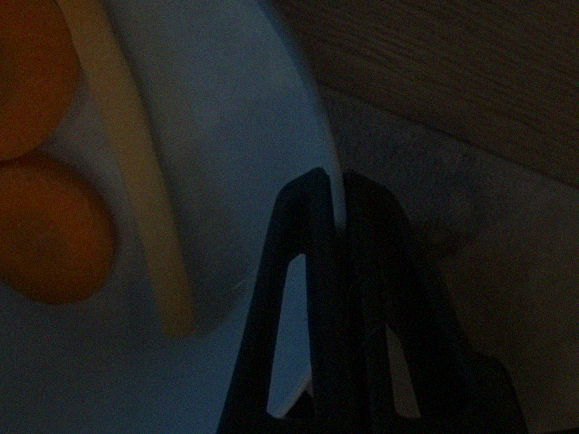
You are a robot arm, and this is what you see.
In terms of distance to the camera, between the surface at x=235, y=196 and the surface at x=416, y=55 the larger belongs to the surface at x=416, y=55.
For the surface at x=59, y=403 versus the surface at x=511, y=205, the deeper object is the surface at x=511, y=205.
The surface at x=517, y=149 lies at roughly 0.746 meters from the camera.
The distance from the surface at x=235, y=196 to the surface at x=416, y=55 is 0.568 meters.
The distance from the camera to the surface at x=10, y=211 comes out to 0.164 meters.
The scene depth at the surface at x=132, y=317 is 0.172 meters.
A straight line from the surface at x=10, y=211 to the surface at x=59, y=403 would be 0.045 meters long.
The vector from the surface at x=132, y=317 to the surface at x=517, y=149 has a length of 0.642 meters.
